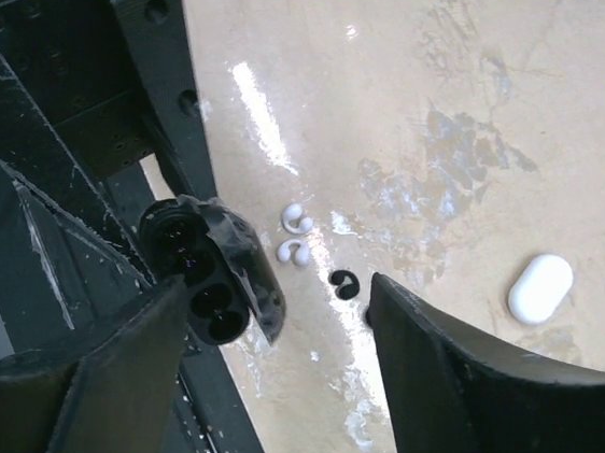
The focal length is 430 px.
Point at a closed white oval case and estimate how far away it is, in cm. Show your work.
Location: (540, 287)
Edge pixels: (518, 320), (562, 258)
Size in pixels = √((562 - 518)² + (320 - 258)²) = 76 px
Actual size ≈ 6.7 cm
Depth = focal length × actual size / size in pixels = 430 × 6.7 / 76 = 37.9 cm
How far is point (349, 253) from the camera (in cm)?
37.5
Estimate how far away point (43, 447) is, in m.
0.061
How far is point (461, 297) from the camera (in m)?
0.379
